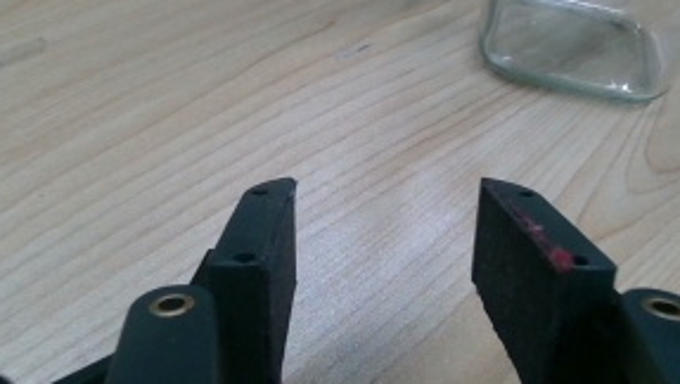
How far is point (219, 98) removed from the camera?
18.1 centimetres

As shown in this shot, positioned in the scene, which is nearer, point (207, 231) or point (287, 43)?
point (207, 231)

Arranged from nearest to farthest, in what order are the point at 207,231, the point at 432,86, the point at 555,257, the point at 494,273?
the point at 555,257 < the point at 494,273 < the point at 207,231 < the point at 432,86

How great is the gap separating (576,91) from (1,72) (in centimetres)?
21.0

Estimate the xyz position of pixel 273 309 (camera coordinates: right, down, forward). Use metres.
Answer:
(-0.010, 0.017, 0.076)

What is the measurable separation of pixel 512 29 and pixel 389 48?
4.7 centimetres

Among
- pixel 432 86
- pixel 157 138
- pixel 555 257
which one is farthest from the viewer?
pixel 432 86

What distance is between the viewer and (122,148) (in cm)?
16.3

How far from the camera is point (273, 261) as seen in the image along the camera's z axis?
7.7 centimetres

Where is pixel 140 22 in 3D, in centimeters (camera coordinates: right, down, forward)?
(-8.1, -6.9, 20.7)

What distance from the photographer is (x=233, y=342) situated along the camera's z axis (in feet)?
0.24

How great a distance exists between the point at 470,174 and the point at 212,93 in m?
0.09

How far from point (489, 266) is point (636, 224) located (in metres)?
0.08

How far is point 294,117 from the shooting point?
177mm

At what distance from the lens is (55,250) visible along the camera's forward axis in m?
0.14

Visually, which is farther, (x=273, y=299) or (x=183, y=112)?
(x=183, y=112)

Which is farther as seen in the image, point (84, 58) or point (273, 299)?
point (84, 58)

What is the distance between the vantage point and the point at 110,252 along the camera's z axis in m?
0.14

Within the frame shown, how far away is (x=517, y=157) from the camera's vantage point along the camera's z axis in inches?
6.69

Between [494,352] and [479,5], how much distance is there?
0.530ft

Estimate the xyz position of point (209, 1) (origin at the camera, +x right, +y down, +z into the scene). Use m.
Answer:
(-0.056, -0.082, 0.220)

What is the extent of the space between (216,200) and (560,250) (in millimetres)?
103

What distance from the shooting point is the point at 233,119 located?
0.17 m
